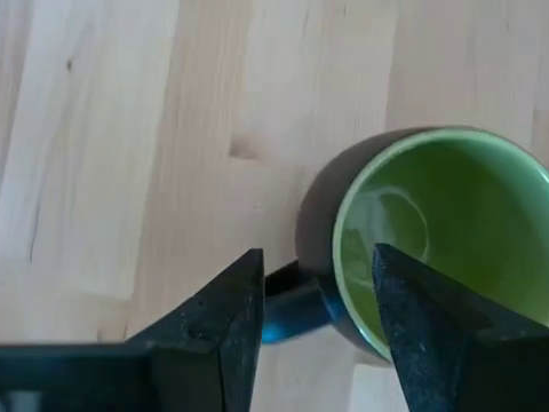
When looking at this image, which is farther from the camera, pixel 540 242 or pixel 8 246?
pixel 8 246

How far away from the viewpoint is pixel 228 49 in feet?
0.785

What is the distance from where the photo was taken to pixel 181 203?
0.234 meters

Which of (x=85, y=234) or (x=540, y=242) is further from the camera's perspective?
(x=85, y=234)

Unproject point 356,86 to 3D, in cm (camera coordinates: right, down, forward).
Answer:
(5.2, -7.6, 23.7)

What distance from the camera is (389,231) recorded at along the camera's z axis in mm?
197

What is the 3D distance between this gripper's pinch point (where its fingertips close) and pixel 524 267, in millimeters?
91

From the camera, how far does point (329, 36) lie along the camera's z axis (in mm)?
239

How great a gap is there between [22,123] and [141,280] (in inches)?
5.02

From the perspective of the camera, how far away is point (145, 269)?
0.760ft

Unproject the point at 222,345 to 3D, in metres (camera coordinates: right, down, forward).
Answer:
(-0.008, 0.023, 0.060)

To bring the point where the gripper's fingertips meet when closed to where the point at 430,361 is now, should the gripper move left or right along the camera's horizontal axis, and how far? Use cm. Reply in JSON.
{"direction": "right", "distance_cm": 1.9}

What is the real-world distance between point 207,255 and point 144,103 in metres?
0.105

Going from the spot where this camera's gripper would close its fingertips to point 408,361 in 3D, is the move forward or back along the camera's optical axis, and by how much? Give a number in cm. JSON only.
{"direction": "back", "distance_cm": 2.7}

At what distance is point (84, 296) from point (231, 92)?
0.158 meters

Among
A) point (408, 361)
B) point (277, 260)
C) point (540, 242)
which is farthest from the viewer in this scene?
point (277, 260)

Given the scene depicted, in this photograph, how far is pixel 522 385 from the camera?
0.161 feet

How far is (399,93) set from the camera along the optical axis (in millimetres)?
236

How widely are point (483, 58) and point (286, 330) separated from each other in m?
0.216

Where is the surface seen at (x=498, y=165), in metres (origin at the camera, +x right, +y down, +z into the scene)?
(0.084, -0.015, 0.138)

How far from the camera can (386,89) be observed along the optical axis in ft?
0.775

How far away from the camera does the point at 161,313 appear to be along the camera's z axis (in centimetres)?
23.0

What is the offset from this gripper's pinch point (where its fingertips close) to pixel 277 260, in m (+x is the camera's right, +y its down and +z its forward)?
(-0.010, 0.015, 0.122)

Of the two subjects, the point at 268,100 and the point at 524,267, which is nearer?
the point at 524,267

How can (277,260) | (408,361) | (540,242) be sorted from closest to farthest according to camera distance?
(408,361) → (540,242) → (277,260)

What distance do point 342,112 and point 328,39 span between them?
49 mm

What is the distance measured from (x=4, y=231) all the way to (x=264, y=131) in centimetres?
17.6
